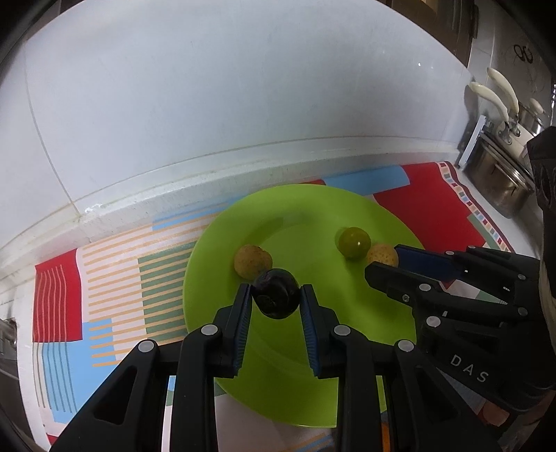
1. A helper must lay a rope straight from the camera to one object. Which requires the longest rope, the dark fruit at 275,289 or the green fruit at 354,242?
the green fruit
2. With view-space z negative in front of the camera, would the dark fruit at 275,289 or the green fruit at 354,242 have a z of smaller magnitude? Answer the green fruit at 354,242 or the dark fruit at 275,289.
the dark fruit
